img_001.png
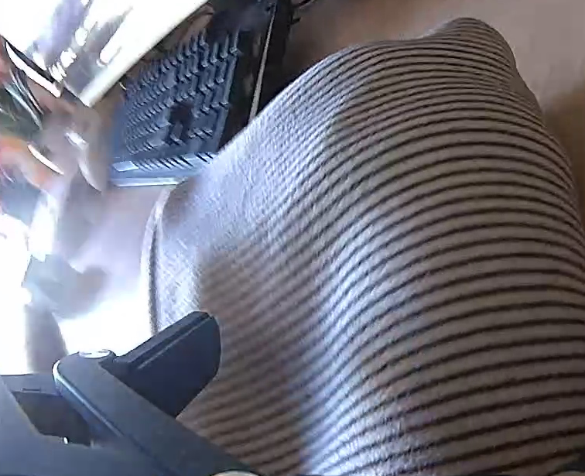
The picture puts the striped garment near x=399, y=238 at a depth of 117 millimetres.
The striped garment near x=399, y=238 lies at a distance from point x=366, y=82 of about 49 millimetres.
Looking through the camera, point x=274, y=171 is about 159 millimetres away.
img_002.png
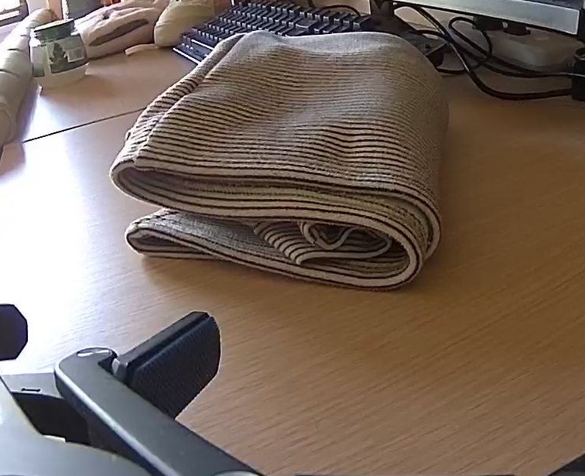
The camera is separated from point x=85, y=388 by 85 millimetres.
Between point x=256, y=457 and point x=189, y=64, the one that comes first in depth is point x=256, y=457.
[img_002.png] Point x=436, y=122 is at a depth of 306 millimetres.
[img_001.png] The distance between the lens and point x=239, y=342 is 147 millimetres.
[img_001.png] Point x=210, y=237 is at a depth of 176 millimetres.
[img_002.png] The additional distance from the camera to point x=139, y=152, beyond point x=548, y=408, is 93 millimetres.
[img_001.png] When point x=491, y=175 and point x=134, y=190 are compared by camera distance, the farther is point x=134, y=190.
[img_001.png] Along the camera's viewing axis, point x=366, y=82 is 146 millimetres out.
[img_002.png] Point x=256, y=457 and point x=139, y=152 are 155 millimetres apart.
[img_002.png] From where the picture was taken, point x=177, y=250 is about 299 millimetres away.
